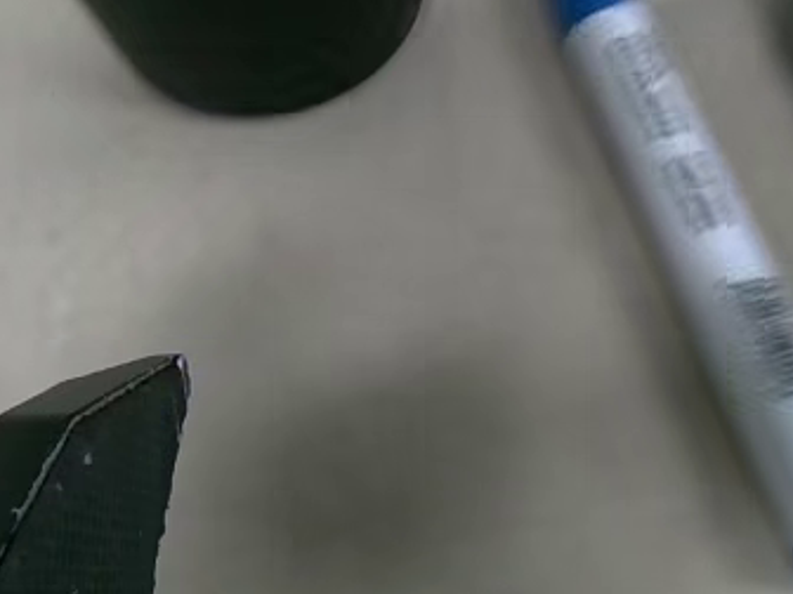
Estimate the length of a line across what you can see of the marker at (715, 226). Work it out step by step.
Physical size ≈ 1.6 cm
Endpoints: (655, 254), (750, 211)
Size in the image = √((750 − 655)² + (254 − 211)²) = 104 px
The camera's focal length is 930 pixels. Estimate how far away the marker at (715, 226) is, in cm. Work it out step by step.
Depth = focal length × physical size / size in the image = 930 × 1.6 / 104 = 14.3 cm
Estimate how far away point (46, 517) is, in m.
0.07
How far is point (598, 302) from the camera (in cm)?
15.5
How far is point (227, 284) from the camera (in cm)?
16.1
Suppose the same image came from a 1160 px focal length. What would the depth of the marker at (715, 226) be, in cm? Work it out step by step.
Depth = focal length × physical size / size in the image = 1160 × 1.6 / 104 = 17.8 cm
